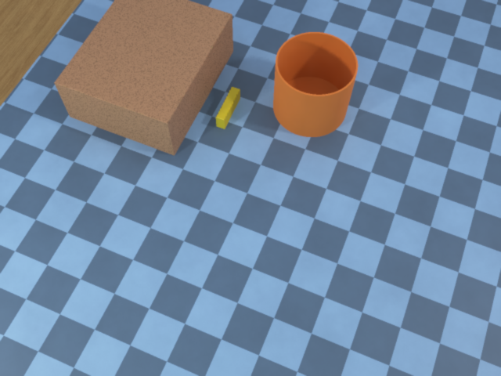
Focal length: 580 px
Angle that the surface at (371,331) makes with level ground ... 0°
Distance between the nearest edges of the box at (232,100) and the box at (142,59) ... 30 millimeters
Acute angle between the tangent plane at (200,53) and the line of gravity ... 90°
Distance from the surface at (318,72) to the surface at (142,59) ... 236 millimeters
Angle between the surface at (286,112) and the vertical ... 0°
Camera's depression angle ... 62°
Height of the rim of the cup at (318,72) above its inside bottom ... 84 millimeters
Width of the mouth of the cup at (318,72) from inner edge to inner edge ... 96 millimeters
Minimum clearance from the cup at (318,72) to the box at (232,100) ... 45 millimeters
